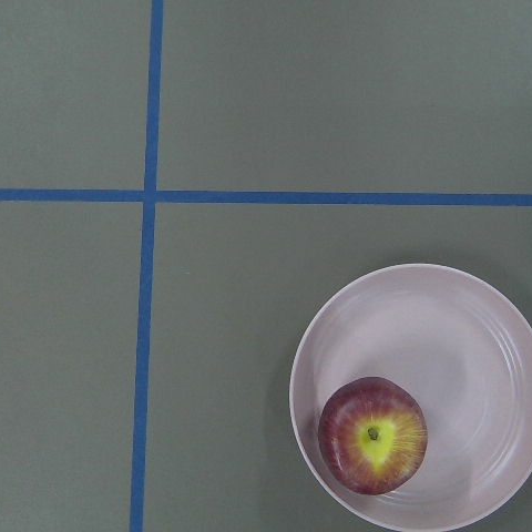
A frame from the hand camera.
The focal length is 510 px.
Centring the plate at (428, 327) horizontally in the photo means moving it to the left.
In image terms, the vertical direction the apple at (371, 423) must move to reach the plate at (428, 327) is up.
